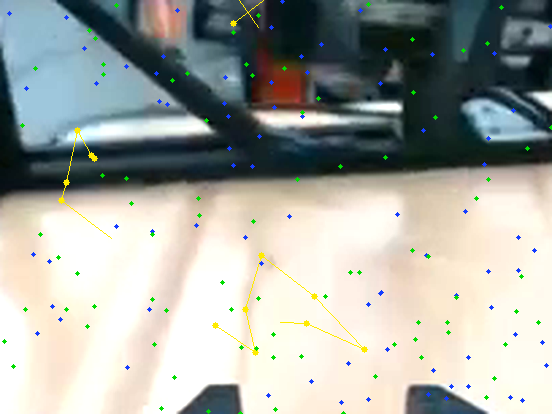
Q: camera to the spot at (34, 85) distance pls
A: It's roughly 3802 millimetres from the lens.
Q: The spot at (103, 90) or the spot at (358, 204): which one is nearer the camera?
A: The spot at (358, 204) is closest.
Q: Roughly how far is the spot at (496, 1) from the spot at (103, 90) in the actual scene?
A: Somewhere around 3299 millimetres.
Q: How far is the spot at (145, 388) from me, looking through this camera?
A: It's roughly 453 millimetres from the lens.
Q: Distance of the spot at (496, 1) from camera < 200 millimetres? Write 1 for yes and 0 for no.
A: 0
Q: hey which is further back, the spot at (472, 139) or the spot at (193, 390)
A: That's the spot at (472, 139).
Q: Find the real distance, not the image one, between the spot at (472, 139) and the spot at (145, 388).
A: My estimate is 360 millimetres.
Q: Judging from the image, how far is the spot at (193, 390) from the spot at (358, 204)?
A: Looks like 252 millimetres.
